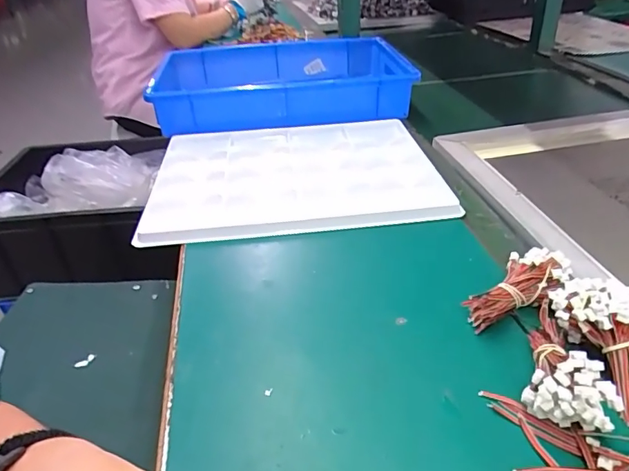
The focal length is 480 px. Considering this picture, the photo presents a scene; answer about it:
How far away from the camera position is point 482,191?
0.563 metres

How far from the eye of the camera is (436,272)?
46.6cm

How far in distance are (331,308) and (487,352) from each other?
0.449ft

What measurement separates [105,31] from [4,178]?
1.591ft

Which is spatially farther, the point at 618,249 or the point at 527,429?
the point at 618,249

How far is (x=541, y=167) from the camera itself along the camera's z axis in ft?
2.209

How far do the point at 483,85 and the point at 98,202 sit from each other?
0.909 meters

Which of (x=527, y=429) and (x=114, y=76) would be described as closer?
(x=527, y=429)

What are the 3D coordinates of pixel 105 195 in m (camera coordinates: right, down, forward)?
(-0.490, -0.094, 1.112)

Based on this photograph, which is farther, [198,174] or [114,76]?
[114,76]

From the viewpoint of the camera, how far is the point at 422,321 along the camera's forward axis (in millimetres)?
415

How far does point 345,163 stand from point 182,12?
2.850 feet

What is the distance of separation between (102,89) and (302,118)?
81.0cm

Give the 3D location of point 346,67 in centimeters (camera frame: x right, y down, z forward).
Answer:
(6.6, -34.3, 96.8)

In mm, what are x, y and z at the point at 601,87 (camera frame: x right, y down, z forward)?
(566, -292, 937)

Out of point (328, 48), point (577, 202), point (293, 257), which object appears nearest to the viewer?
point (293, 257)

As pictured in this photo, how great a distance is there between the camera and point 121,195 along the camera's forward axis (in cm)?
110.4

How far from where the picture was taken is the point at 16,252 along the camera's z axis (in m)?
1.138

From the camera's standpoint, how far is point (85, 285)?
0.881m

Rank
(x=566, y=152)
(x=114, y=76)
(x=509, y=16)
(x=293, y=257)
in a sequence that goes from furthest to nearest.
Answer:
1. (x=509, y=16)
2. (x=114, y=76)
3. (x=566, y=152)
4. (x=293, y=257)

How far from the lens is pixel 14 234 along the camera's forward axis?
1.131 meters

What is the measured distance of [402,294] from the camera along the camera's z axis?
453mm

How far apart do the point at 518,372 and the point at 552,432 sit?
0.164 ft
